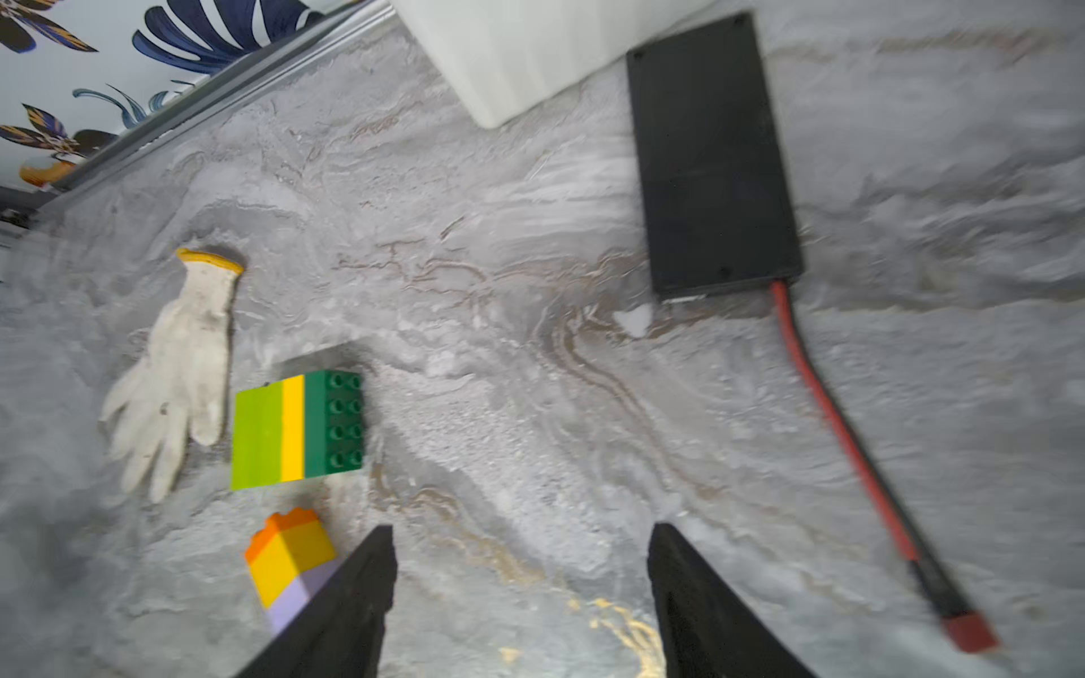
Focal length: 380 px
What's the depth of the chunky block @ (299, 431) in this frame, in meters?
0.250m
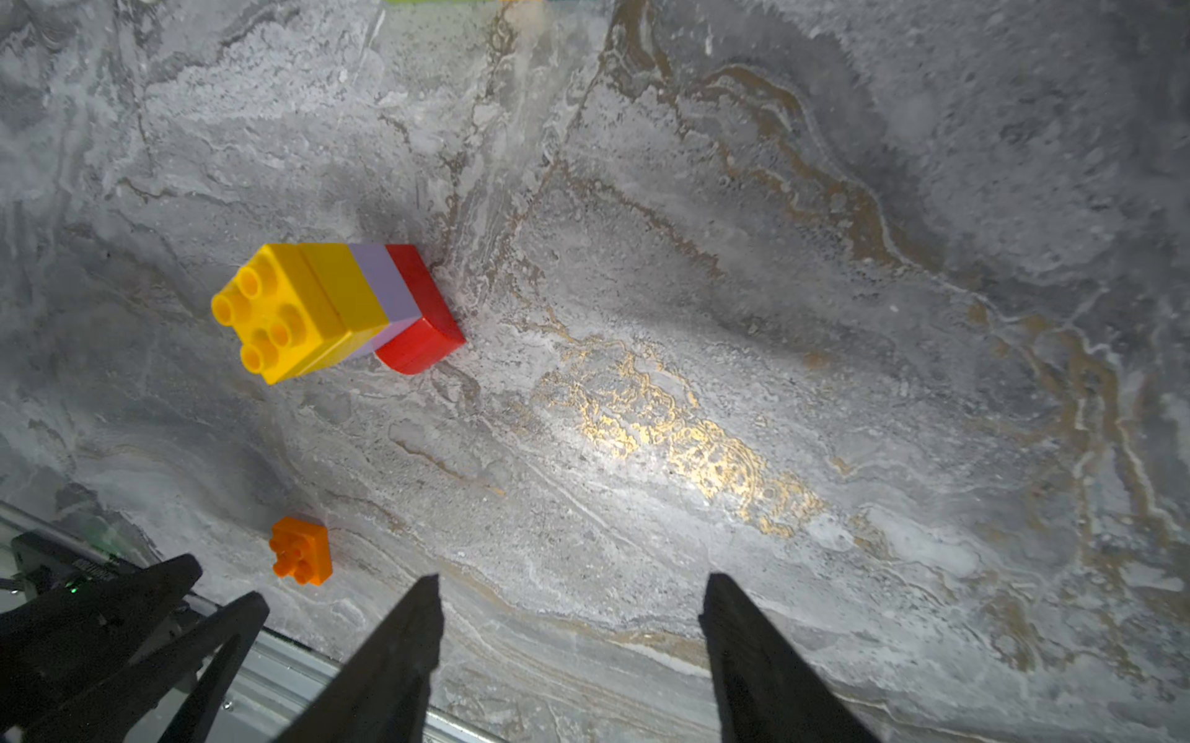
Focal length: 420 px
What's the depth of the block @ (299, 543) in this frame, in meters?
0.236m
